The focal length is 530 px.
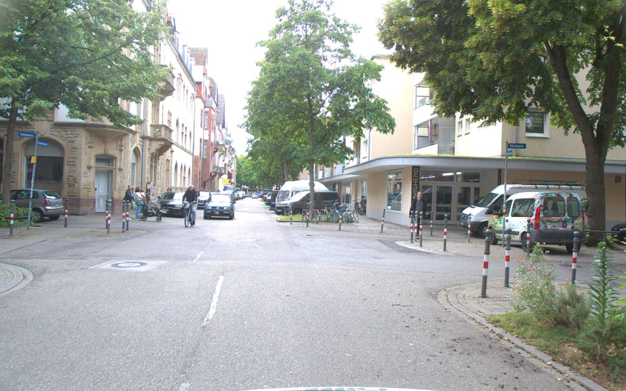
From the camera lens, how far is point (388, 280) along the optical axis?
31.3ft

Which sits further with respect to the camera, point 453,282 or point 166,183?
point 166,183

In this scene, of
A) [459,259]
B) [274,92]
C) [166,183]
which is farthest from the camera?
[166,183]

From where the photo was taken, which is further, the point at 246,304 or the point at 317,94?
the point at 317,94

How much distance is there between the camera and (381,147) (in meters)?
42.4

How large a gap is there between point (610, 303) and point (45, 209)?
78.1 ft

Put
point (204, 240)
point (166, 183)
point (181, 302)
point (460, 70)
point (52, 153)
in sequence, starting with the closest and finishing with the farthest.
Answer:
point (181, 302) < point (204, 240) < point (460, 70) < point (52, 153) < point (166, 183)

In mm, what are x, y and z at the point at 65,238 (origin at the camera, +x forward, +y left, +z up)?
(15105, 7239, -1265)

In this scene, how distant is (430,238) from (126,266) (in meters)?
12.8

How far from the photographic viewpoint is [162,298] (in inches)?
289

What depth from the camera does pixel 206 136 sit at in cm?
6767

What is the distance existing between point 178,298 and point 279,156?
54.7m

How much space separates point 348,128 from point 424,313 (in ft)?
77.7

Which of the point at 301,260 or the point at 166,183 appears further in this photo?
the point at 166,183

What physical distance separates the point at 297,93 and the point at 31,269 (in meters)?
20.8

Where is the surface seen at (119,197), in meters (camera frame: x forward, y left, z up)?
(28.99, 10.95, -0.27)

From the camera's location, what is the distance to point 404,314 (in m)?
6.61

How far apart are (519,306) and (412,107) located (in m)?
37.8

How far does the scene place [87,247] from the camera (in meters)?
13.3

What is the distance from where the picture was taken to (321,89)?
96.6ft

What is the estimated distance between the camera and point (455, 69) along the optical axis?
58.0 ft

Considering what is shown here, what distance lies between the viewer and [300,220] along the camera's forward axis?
2920 centimetres

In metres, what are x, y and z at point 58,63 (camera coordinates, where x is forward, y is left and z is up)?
(20.39, 10.06, 4.76)
